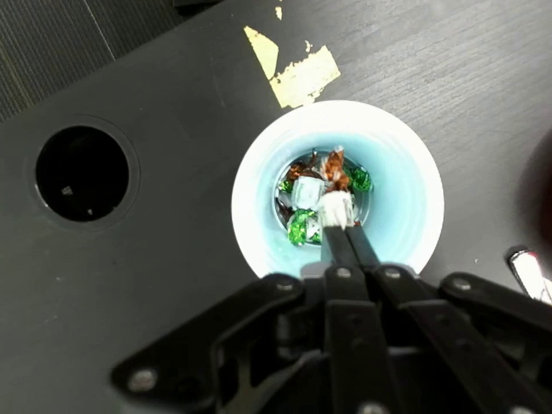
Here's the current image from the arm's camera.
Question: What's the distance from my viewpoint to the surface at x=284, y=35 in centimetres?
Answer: 30.7 cm

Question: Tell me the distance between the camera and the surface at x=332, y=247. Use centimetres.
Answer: 14.9 cm

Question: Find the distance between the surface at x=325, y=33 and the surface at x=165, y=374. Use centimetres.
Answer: 27.8 cm

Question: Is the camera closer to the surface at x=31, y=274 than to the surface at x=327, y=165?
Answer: no

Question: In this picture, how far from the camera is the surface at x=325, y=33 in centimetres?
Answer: 30.6 cm

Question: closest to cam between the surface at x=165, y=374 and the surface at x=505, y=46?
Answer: the surface at x=165, y=374

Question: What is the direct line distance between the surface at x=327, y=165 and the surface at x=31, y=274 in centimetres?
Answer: 24.2 cm

